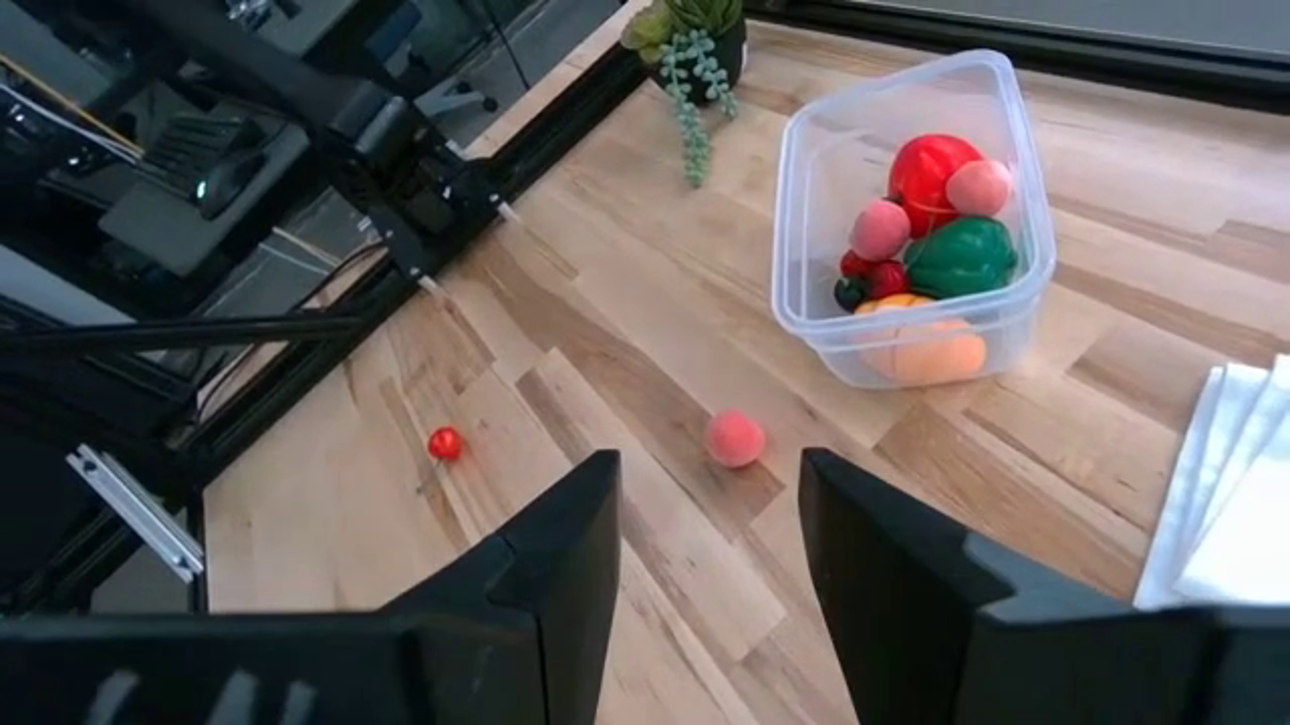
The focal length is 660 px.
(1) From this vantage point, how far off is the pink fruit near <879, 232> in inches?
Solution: about 14.4 inches
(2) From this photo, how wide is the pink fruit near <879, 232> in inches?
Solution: about 1.1 inches
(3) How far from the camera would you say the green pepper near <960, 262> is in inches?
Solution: about 13.1 inches
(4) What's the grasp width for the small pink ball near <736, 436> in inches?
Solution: about 1.3 inches
